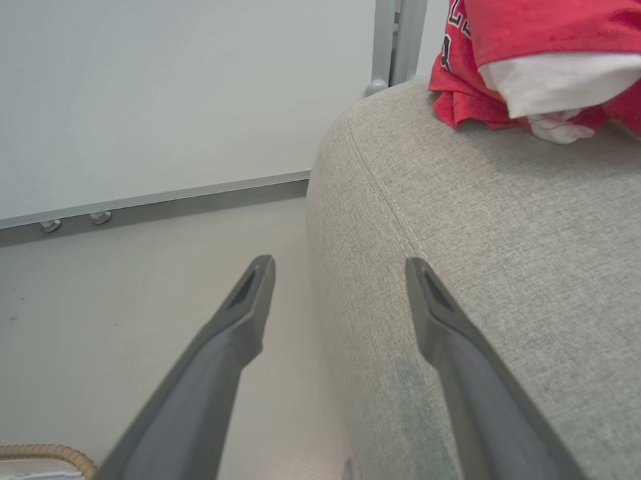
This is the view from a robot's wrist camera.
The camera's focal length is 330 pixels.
Query: I want to know how far the point at (208,362) is from the camera.
Result: About 2.8 inches.
Query: How distant is the point at (628,90) from the point at (187,231)?
Result: About 25.5 inches.
Query: Of the point at (326,221) and the point at (485,165), which sits deeper in the scene?
Result: The point at (326,221).
Query: How far off is the point at (408,364) from whoever took this picture?
Result: About 6.1 inches.
Query: Depth-wise, which is further back, the point at (119,308) or the point at (628,90)?
Result: The point at (119,308).
Query: Check: the point at (187,231) nearer than 60 inches to camera? True or false?
Result: True.
